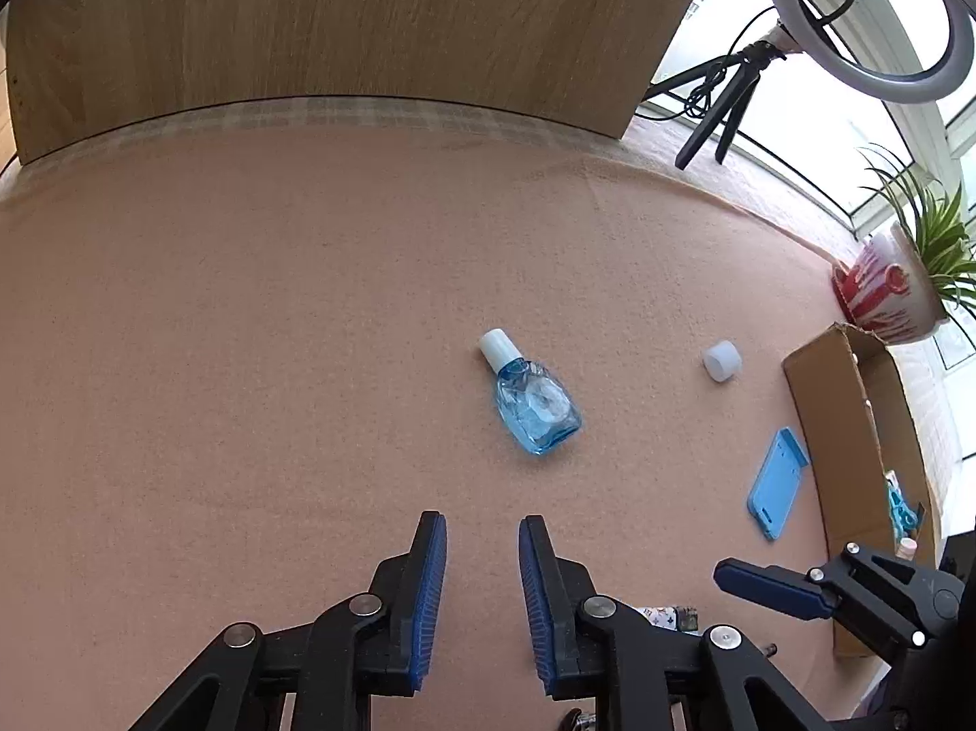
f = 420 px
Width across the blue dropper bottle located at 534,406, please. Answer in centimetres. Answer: Roughly 2.6 centimetres.
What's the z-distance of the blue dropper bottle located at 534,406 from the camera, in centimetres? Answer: That's 16.8 centimetres.
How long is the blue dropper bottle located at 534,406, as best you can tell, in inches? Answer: My estimate is 2.2 inches.
